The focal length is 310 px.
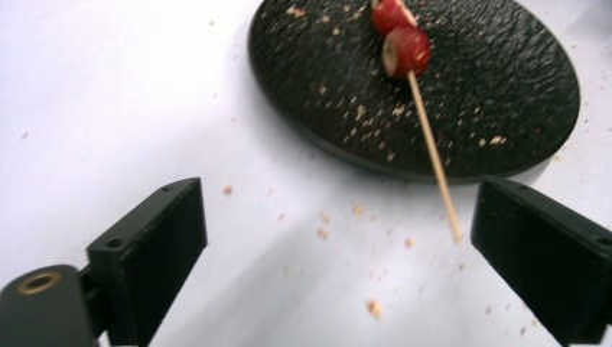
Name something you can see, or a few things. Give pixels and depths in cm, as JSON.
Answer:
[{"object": "plate", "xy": [504, 109], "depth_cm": 18.8}]

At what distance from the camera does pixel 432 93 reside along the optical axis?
19.8 centimetres

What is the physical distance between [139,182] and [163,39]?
0.117 meters

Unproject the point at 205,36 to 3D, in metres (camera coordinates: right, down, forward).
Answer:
(-0.072, -0.099, 0.226)

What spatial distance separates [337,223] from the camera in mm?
158

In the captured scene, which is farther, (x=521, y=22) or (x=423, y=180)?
(x=521, y=22)

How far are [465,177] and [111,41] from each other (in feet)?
0.797

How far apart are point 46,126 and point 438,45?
0.256 meters

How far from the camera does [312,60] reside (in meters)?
0.201

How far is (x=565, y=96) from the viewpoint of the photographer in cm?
18.6

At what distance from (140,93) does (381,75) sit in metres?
0.154

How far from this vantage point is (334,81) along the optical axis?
0.194 meters

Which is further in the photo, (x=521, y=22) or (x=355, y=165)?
(x=521, y=22)

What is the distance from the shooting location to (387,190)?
17.0cm

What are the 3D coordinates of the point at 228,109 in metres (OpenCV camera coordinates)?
(-0.047, -0.039, 0.193)

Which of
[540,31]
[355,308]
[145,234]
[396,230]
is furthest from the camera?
[540,31]

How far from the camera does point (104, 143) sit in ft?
0.573

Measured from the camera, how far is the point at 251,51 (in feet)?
0.610
